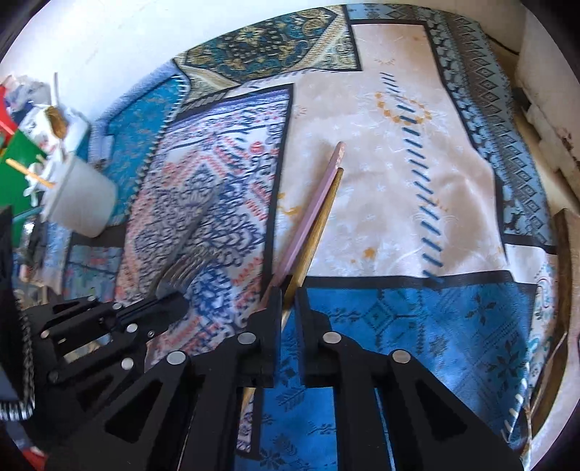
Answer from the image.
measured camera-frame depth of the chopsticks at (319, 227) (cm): 13
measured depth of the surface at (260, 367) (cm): 7
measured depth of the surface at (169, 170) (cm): 20
